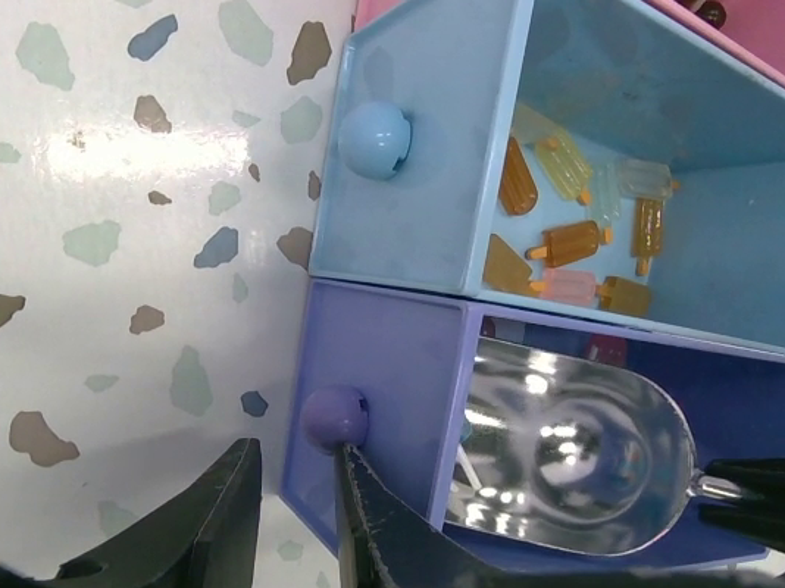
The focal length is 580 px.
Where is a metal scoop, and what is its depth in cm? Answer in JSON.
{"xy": [575, 454], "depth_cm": 18.2}
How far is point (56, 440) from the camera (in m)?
0.156
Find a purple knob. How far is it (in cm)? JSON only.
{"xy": [334, 422], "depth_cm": 14.7}
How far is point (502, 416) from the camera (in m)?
0.181
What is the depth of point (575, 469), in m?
0.182
